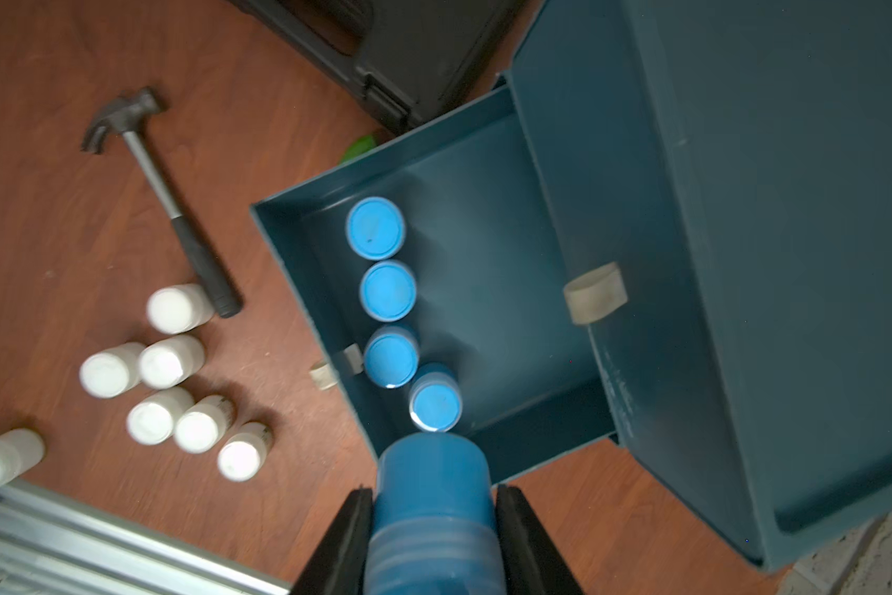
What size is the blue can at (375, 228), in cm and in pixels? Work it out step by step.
True size ≈ 3.4 cm
Edge pixels: (346, 228), (406, 228)
Size in pixels = 406 - 346 = 60 px
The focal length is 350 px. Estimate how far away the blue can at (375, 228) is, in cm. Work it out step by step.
Depth = focal length * true size / size in pixels = 350 * 3.4 / 60 = 19.8 cm
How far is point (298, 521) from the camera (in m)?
0.334
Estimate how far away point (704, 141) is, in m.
0.099
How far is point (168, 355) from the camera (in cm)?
26.9
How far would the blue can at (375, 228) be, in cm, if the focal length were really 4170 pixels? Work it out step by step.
Depth = focal length * true size / size in pixels = 4170 * 3.4 / 60 = 236.3 cm
